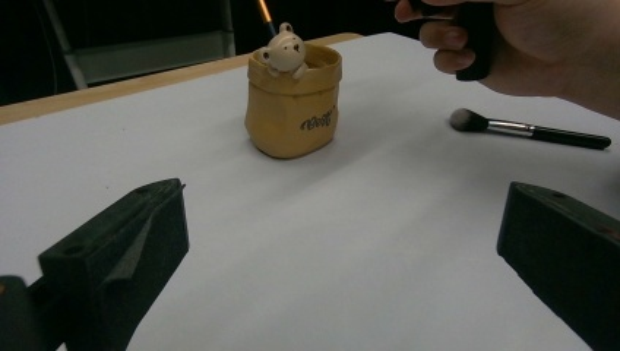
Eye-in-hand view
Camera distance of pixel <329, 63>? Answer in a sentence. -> The depth is 0.282 meters.
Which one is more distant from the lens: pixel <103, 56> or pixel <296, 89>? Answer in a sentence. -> It would be pixel <103, 56>.
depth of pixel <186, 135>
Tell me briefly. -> Around 0.303 meters.
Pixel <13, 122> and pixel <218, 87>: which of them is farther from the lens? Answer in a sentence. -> My answer is pixel <218, 87>.
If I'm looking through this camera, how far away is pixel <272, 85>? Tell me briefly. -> 0.240 meters from the camera.
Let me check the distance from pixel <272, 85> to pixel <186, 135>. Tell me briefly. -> Approximately 0.114 meters.
